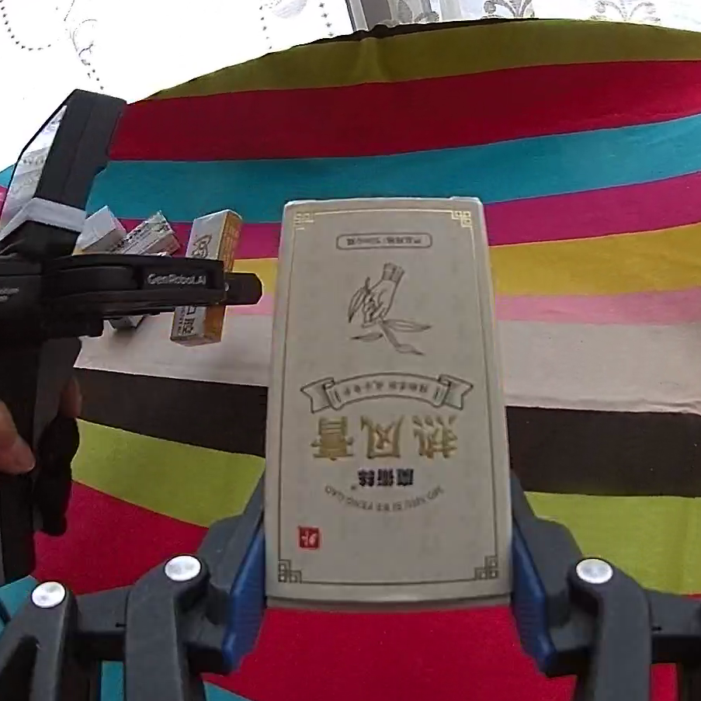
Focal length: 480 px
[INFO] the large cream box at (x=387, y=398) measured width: 5.1 cm
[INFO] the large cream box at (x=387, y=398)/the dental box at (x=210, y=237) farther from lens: the dental box
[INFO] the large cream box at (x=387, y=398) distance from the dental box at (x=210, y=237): 20.7 cm
